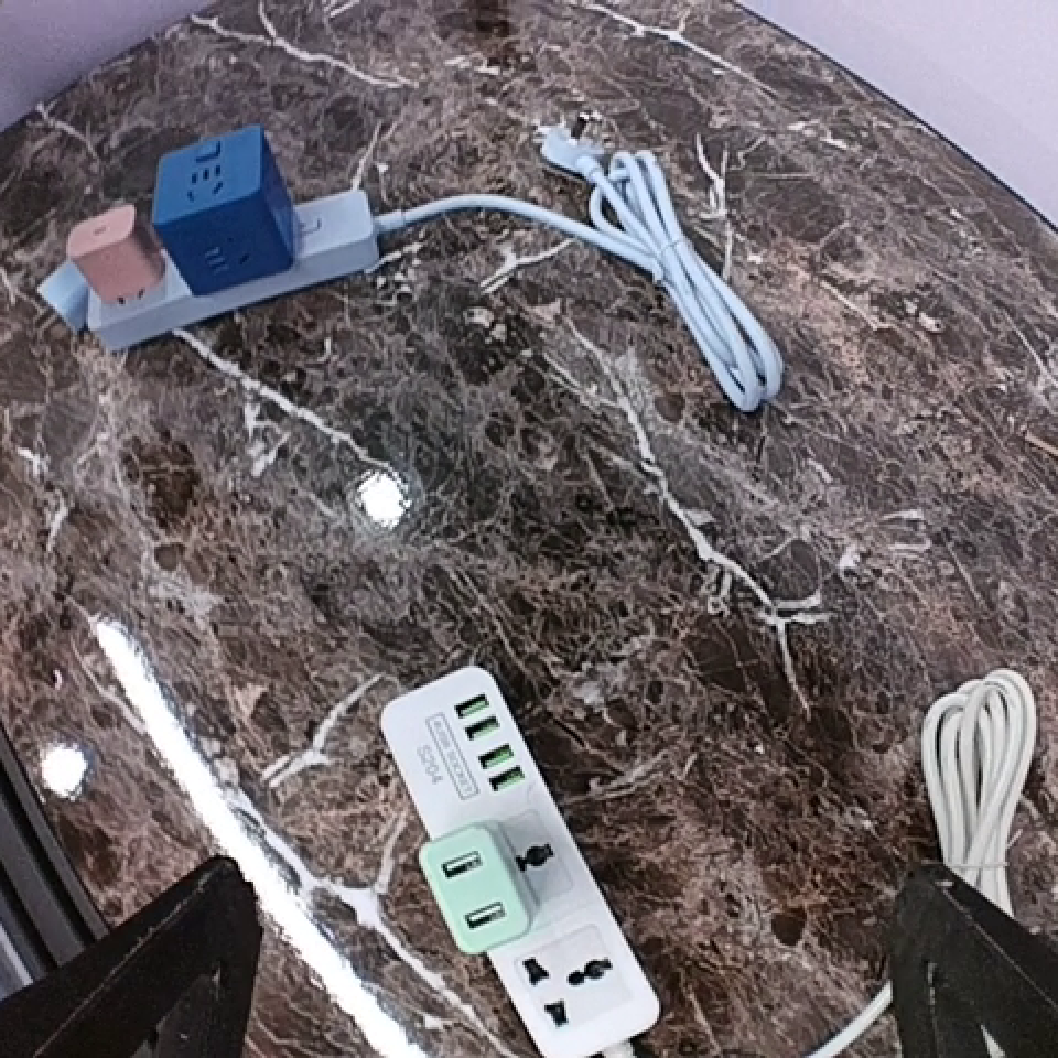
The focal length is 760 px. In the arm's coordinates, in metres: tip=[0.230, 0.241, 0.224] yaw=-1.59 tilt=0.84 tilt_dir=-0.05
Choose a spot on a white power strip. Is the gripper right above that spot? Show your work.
White power strip: at (574, 979)
Spot straight below the gripper: (565, 862)
Error right in the picture ~ 0.003 m
Error up in the picture ~ -0.046 m
Picture right, in the arm's axes = (cos(yaw), sin(yaw)) = (cos(-1.59), sin(-1.59)) = (-0.019, -1.000)
Picture up, in the arm's axes = (-sin(yaw), cos(yaw)) = (1.000, -0.019)
Move = error right * picture right + error up * picture up = 0.003 * (-0.019, -1.000) + (-0.046) * (1.000, -0.019) = (-0.046, -0.002) m
New position = tip + move = (0.230, 0.241) + (-0.046, -0.002) = (0.184, 0.239) m
Distance to move = sqrt((-0.046)**2 + (-0.002)**2) = 0.046 m
Lined up (within 0.02 m)? 0.046 >= 0.02, so no
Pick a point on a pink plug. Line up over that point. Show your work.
Pink plug: at (117, 252)
Spot straight below the gripper: (565, 862)
Error right in the picture ~ -0.235 m
Error up in the picture ~ 0.274 m
Picture right, in the arm's axes = (cos(yaw), sin(yaw)) = (cos(-1.59), sin(-1.59)) = (-0.019, -1.000)
Picture up, in the arm's axes = (-sin(yaw), cos(yaw)) = (1.000, -0.019)
Move = error right * picture right + error up * picture up = -0.235 * (-0.019, -1.000) + 0.274 * (1.000, -0.019) = (0.278, 0.230) m
New position = tip + move = (0.230, 0.241) + (0.278, 0.230) = (0.508, 0.471) m
Distance to move = sqrt(0.278**2 + 0.230**2) = 0.361 m
Already lined up (within 0.02 m)? 0.361 >= 0.02, so no
